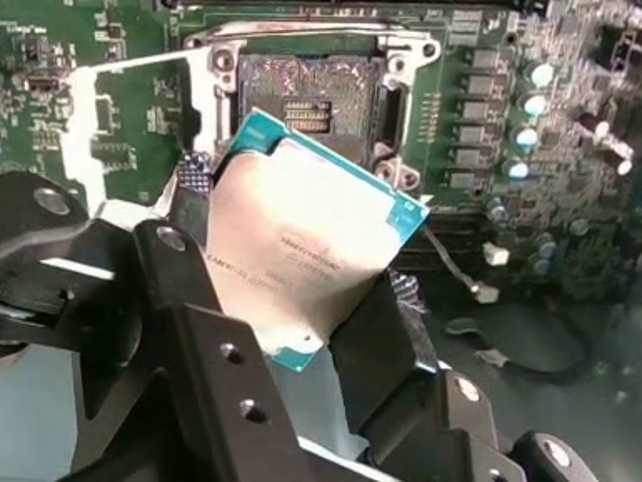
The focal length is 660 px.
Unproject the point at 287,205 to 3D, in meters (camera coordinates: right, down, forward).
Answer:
(-0.007, -0.007, 0.140)

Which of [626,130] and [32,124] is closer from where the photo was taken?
[32,124]

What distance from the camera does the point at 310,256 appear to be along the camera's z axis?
0.480 ft

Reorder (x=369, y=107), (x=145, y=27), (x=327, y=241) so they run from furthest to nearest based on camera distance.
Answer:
(x=369, y=107)
(x=145, y=27)
(x=327, y=241)

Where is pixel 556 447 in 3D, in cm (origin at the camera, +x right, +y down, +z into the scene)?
(4.0, 3.6, 11.6)

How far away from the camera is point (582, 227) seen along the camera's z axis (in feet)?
1.057

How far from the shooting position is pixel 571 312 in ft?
1.083

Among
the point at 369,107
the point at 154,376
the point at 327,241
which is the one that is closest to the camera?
the point at 154,376

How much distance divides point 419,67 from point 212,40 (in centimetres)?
8.5

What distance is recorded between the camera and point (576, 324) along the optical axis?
12.70 inches

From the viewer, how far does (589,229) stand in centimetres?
32.4

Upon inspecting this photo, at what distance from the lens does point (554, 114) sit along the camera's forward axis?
11.71 inches

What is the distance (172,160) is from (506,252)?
0.154 meters

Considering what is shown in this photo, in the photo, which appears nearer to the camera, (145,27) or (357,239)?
(357,239)

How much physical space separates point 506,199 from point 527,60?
60 millimetres

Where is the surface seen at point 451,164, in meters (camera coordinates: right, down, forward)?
(0.056, -0.033, 0.303)

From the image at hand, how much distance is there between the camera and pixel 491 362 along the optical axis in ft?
0.982

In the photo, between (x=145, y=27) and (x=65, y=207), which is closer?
(x=65, y=207)

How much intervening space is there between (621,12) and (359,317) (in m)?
0.196

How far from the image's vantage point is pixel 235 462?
0.067 metres

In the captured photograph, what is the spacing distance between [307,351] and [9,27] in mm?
196

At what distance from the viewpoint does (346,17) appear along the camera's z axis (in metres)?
0.271

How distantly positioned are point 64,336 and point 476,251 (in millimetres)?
245
